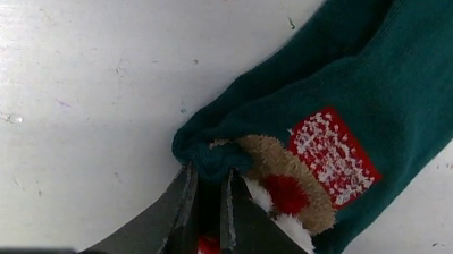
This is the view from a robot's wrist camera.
Which side of centre, left or right, is the only one the part of the teal fabric at pixel column 408, row 58 is present in?
Answer: right
Using clock directions with 12 straight ahead, is the teal sock at pixel column 347, row 20 nearer 3 o'clock or 9 o'clock for someone behind the camera facing the same way?
Answer: 3 o'clock
